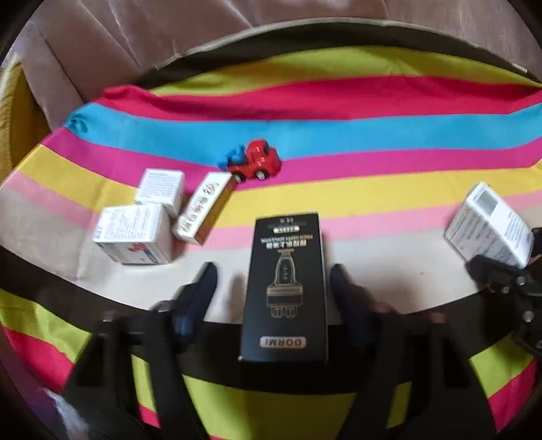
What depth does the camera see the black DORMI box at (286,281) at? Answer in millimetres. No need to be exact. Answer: 103 millimeters
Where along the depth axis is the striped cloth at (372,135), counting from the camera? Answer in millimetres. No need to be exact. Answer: 200 millimeters
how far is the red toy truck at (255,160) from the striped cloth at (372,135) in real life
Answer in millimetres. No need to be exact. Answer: 132 millimeters
